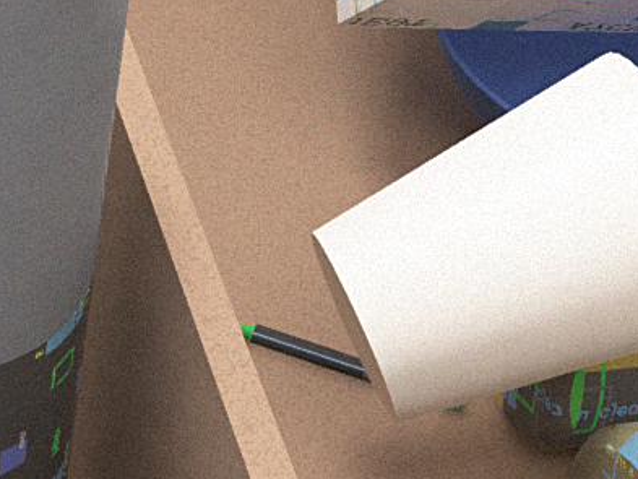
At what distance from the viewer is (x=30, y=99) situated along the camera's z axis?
13.79 inches

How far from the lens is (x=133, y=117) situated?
450 mm

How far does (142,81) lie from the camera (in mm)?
462

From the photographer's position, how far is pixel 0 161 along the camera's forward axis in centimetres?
35.7

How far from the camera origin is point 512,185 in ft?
1.65
